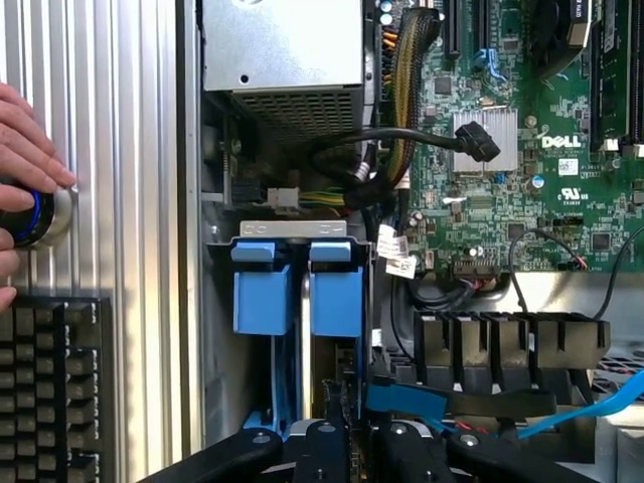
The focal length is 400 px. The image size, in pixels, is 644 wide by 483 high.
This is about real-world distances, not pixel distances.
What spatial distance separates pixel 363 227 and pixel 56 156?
26.6 centimetres

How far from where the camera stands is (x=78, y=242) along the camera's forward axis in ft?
1.128

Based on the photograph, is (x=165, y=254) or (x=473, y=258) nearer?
(x=473, y=258)

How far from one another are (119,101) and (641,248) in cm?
42.6

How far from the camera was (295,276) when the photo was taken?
17.5 cm

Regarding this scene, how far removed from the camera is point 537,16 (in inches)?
9.89

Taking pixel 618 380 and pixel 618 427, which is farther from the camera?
pixel 618 380

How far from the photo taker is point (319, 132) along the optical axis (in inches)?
8.47

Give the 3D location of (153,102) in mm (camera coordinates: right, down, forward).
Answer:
(-143, -123, 336)

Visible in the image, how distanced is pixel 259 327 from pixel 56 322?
0.776 ft

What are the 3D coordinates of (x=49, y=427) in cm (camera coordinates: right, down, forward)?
(-21.6, 14.4, 31.2)

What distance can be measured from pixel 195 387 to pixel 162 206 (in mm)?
220

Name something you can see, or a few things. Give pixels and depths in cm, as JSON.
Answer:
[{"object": "disk", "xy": [336, 303], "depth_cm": 16.2}]

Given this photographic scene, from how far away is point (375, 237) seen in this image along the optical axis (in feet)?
0.799

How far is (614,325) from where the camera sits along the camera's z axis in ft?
0.962

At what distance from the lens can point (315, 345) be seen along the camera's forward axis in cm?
16.9

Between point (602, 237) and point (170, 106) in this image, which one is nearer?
point (602, 237)

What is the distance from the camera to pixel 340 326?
0.533 ft
